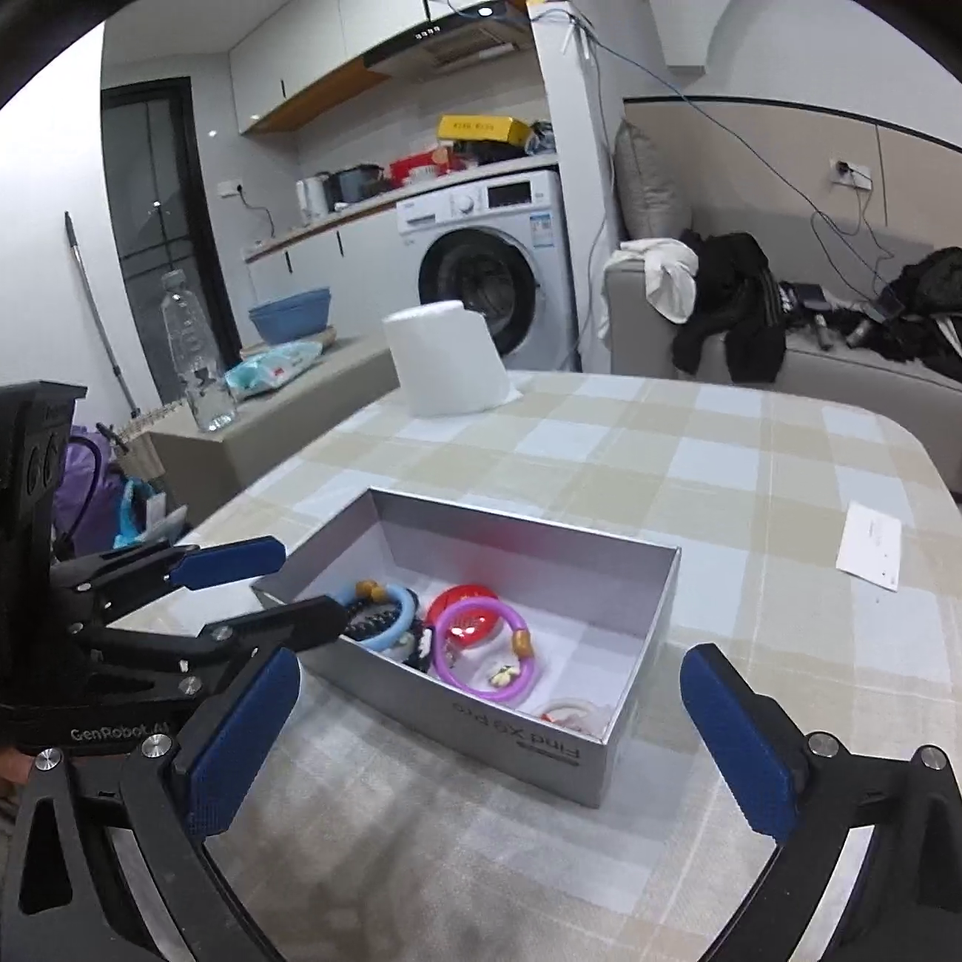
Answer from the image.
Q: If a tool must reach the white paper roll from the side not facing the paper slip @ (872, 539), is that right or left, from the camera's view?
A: left
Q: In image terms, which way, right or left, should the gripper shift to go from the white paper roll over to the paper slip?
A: right
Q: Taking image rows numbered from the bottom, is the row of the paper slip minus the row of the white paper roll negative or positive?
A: negative
